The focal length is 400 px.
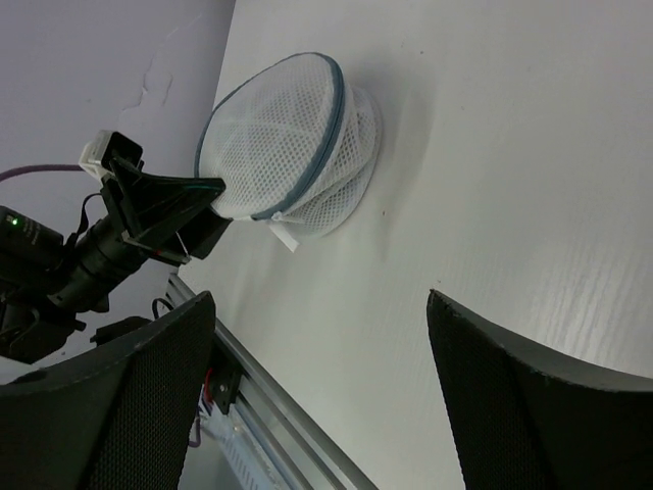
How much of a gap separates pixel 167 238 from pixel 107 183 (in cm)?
7.7

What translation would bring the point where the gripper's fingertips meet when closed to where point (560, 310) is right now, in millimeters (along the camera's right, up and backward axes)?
(130, -14, -65)

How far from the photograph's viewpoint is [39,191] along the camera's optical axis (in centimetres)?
69.6

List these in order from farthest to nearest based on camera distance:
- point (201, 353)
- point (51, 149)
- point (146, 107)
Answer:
point (146, 107)
point (51, 149)
point (201, 353)

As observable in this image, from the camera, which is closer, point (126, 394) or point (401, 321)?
point (126, 394)

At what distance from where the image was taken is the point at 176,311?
0.123 m

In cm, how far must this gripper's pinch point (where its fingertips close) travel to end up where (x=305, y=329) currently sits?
26.8

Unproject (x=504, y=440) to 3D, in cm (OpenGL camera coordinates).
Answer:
(4.0, -4.3, -8.8)

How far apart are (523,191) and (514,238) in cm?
2.9

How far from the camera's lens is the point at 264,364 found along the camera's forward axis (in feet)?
1.535

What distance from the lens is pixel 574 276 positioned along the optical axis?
21.1cm

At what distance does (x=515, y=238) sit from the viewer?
9.47 inches

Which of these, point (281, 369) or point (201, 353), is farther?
point (281, 369)

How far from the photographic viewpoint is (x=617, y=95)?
206 mm

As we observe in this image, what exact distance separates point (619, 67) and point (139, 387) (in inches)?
10.29

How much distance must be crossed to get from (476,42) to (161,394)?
300 mm

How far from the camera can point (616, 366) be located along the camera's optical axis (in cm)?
19.1

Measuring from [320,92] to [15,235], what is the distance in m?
0.277

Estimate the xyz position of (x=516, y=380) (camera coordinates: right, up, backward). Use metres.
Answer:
(0.040, -0.028, -0.082)

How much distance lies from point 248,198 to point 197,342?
0.650 ft

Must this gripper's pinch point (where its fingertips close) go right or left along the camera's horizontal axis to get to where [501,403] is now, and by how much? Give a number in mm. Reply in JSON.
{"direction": "right", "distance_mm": 42}

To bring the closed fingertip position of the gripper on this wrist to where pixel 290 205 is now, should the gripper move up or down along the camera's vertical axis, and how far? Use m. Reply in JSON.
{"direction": "up", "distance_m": 0.051}

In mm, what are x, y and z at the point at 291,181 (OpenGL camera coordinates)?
(-25, 48, -298)

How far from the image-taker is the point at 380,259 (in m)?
0.334

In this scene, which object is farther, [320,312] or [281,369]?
[281,369]

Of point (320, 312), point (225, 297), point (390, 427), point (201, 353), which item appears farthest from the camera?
point (225, 297)

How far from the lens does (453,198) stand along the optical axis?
0.282 metres
